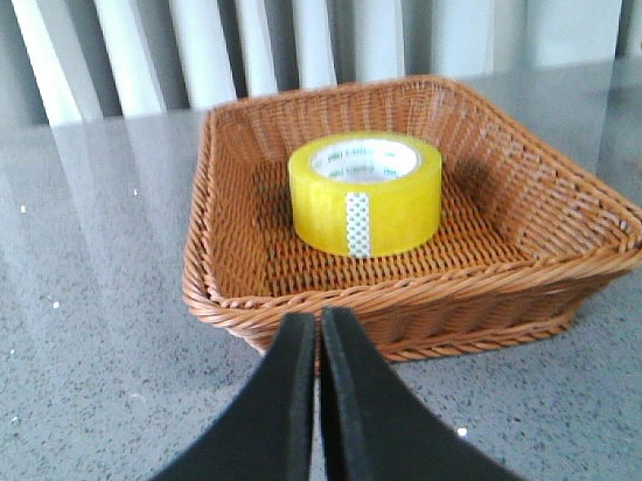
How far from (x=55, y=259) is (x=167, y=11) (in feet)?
1.309

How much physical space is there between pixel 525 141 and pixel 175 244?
0.271 metres

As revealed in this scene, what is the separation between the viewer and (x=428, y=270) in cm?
37.0

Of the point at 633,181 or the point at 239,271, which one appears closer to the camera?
the point at 239,271

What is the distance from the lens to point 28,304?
1.295 feet

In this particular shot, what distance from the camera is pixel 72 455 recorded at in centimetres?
28.1

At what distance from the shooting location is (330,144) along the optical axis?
0.437m

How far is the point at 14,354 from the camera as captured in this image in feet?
1.149

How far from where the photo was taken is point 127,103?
0.735m

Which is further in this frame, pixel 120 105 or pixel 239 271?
pixel 120 105

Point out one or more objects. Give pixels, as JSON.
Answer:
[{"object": "brown basket", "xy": [538, 255]}]

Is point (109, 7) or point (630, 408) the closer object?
point (630, 408)

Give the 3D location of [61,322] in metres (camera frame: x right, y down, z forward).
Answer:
(-0.165, 0.052, 0.373)

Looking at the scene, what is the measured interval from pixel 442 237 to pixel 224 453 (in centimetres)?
35.0

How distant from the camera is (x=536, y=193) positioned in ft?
1.235

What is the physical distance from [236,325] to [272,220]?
0.200 metres

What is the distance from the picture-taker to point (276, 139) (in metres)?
0.545

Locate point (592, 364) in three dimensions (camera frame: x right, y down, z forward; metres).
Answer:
(0.141, 0.064, 0.302)
